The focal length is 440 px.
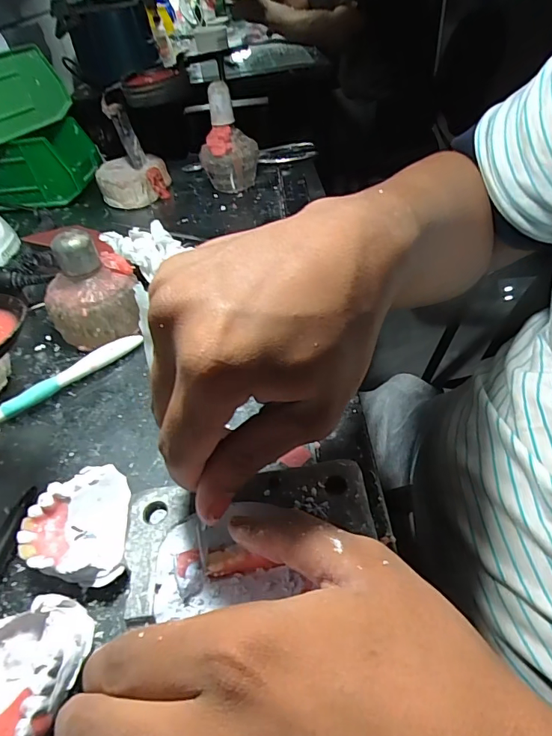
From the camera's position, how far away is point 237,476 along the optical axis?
0.185 metres

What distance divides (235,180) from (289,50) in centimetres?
85.5

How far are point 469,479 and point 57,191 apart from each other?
59.3cm

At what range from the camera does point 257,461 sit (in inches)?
7.25

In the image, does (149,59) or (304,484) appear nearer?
(304,484)

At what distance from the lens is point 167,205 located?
56.4 centimetres

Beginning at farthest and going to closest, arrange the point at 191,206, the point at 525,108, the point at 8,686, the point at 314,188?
1. the point at 314,188
2. the point at 191,206
3. the point at 525,108
4. the point at 8,686

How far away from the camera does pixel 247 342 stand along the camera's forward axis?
0.479 ft

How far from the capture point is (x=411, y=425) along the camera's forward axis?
451 mm

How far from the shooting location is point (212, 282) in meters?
0.158

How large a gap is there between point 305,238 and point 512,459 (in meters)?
0.201

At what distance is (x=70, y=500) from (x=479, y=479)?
9.93 inches

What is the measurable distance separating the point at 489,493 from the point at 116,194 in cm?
52.6

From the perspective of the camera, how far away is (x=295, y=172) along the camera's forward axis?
0.622 meters

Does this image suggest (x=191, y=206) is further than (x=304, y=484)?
Yes

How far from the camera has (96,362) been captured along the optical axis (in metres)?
0.346

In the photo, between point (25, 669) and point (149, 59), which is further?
point (149, 59)

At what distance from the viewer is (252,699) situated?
117mm

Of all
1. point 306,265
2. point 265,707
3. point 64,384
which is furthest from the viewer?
point 64,384

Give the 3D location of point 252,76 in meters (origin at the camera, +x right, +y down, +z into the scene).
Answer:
(-0.055, -0.677, 1.019)

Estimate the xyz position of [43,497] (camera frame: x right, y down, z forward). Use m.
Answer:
(-0.128, 0.071, 0.241)

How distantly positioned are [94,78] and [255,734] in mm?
1221

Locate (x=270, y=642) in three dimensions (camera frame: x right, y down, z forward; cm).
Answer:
(-0.2, 7.8, 12.4)
